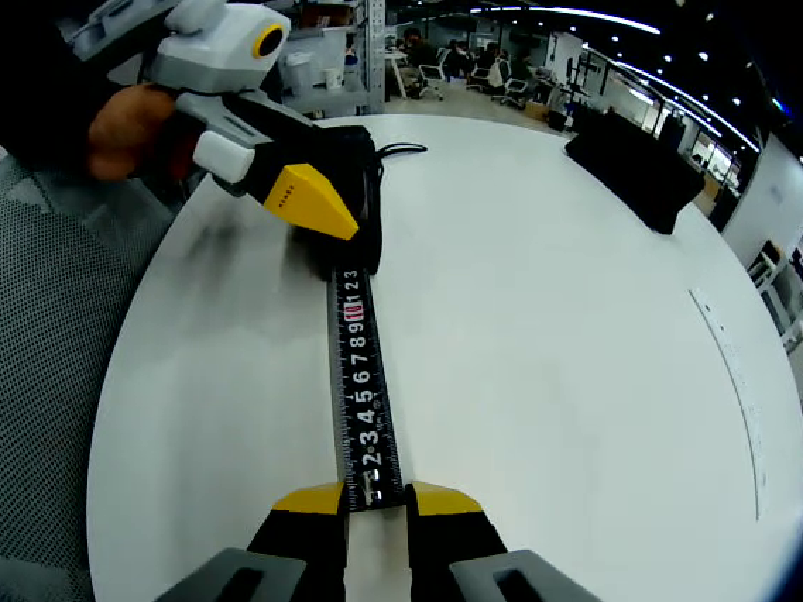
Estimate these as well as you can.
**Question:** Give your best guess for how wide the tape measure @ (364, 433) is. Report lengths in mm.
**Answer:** approx. 24 mm

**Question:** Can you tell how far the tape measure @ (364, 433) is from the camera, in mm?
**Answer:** approx. 124 mm

